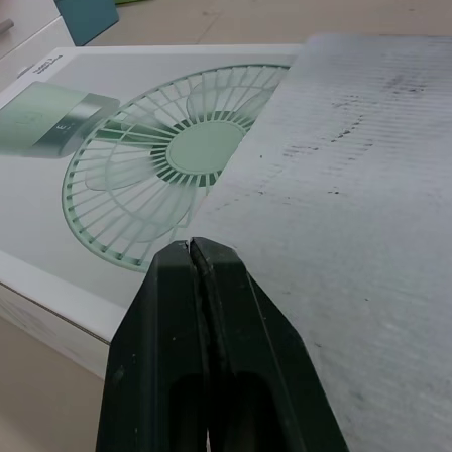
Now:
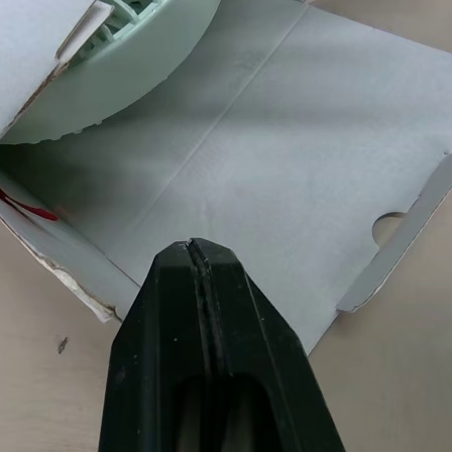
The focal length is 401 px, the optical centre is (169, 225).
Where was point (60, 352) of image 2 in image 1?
out of view
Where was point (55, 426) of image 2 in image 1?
out of view
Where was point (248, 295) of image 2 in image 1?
on the gripper
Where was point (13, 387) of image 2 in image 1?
out of view
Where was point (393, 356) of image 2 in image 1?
out of view
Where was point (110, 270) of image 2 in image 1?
out of view
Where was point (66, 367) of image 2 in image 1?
out of view
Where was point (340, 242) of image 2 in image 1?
out of view
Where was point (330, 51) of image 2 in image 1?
out of view
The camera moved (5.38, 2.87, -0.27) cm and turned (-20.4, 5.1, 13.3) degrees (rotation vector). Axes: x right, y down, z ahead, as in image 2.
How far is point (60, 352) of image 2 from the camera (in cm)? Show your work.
In image 1: out of view, so can't triangulate
Depth ~ 16.8 cm
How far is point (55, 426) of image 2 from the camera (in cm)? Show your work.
In image 1: out of view, so can't triangulate
Depth ~ 15.8 cm
